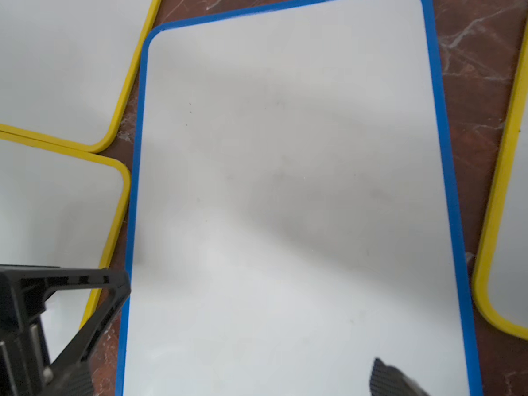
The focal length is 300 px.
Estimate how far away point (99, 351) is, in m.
0.211
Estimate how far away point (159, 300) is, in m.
0.206
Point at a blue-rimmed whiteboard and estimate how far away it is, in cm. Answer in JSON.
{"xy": [296, 262], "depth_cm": 19.1}
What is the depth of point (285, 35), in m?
0.224
